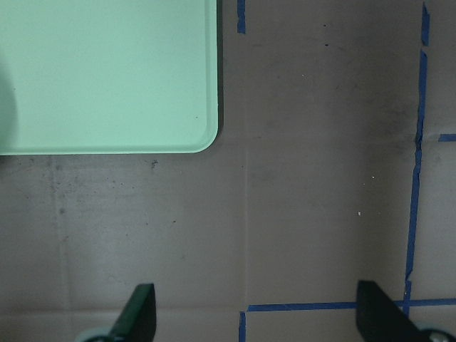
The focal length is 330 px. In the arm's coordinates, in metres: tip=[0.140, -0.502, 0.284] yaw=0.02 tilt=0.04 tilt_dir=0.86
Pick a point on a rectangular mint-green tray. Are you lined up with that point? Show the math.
Rectangular mint-green tray: pixel (103, 76)
Where the gripper would land: (232, 197)
Gap right in the picture ≈ -0.160 m
Gap up in the picture ≈ 0.159 m
Picture right, in the arm's axes = (cos(yaw), sin(yaw)) = (cos(0.02), sin(0.02)) = (1.000, 0.020)
Picture up, in the arm's axes = (-sin(yaw), cos(yaw)) = (-0.020, 1.000)
Move = gap right × picture right + gap up × picture up = -0.160 × (1.000, 0.020) + 0.159 × (-0.020, 1.000) = (-0.163, 0.156) m
Goal = tip + move = (0.140, -0.502) + (-0.163, 0.156) = (-0.023, -0.346) m
Distance to move = √((-0.163)² + 0.156²) = 0.226 m
Lined up (within 0.02 m)? 0.226 ≥ 0.02, so no
